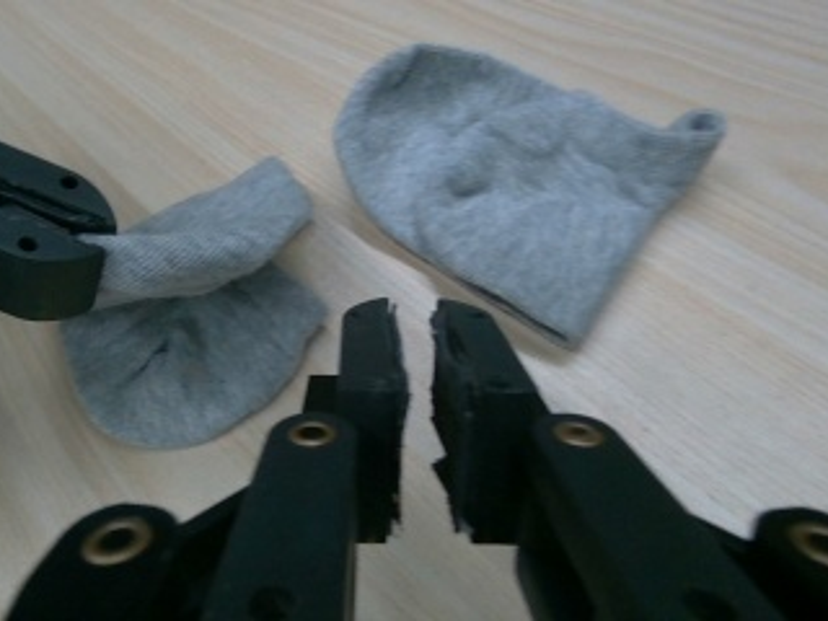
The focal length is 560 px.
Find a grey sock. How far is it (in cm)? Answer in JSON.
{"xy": [508, 174], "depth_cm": 16.4}
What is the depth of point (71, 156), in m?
0.216
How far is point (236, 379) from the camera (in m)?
0.148
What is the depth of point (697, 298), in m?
0.146
